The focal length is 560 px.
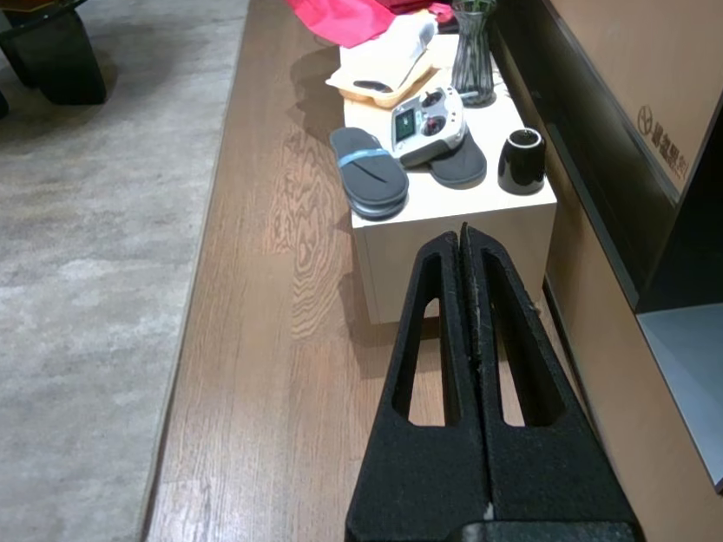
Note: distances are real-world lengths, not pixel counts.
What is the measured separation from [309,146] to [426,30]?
654 millimetres

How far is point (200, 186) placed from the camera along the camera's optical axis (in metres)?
1.816

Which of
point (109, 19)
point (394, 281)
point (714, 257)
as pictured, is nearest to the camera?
point (714, 257)

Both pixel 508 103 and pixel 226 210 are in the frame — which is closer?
pixel 508 103

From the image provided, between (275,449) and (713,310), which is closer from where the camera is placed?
(713,310)

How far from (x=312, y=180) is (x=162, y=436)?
88.0 cm

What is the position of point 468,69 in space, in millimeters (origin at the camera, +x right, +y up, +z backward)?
(232, 446, -1215)

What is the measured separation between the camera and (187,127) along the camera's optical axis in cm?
205.1

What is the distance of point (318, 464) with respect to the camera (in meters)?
1.153

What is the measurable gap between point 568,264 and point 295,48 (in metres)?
1.688

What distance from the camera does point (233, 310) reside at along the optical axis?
145.6 cm

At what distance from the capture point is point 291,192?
1750mm

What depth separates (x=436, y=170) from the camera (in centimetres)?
107.6

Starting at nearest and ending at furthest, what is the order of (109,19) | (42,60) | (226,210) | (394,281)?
(394,281), (226,210), (42,60), (109,19)

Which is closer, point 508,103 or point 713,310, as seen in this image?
point 713,310

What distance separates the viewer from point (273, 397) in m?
1.272

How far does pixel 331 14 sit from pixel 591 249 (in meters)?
1.023

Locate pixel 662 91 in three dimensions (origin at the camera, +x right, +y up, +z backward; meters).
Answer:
(0.408, 0.246, -0.726)

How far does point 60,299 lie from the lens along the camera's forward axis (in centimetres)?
155.0

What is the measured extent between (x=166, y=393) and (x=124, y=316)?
11.41 inches

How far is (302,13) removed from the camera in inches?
63.14

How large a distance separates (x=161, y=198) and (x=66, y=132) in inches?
24.12

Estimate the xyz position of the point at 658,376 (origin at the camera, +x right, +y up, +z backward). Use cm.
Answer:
(44.9, -16.0, -81.4)
